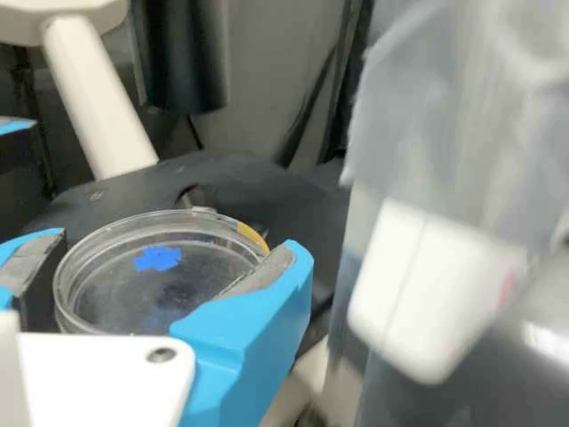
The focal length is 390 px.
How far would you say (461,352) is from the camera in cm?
6.6

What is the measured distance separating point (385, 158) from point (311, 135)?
3.255 ft

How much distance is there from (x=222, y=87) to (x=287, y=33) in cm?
73.4

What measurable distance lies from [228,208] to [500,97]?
22.1cm

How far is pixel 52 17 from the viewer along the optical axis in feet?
1.023

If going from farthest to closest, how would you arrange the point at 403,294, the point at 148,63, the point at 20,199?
the point at 20,199 → the point at 148,63 → the point at 403,294

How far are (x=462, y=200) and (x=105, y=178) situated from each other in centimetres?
30.5

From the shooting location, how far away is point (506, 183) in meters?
0.055

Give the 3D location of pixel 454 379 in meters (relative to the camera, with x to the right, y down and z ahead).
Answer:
(0.036, 0.036, 0.085)

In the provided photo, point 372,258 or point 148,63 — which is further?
point 148,63

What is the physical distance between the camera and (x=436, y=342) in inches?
2.39

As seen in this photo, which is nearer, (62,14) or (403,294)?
(403,294)

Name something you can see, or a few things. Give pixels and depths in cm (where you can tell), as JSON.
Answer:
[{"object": "dark stage", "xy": [294, 201], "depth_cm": 27.2}, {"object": "clear round petri dish", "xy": [99, 302]}]

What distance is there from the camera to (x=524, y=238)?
6.4cm

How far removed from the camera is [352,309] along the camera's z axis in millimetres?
69

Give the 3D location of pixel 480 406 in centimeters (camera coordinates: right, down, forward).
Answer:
(4.1, 4.1, 8.3)

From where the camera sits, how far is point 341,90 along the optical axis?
101.2 centimetres

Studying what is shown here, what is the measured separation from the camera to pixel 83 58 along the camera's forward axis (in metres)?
0.316
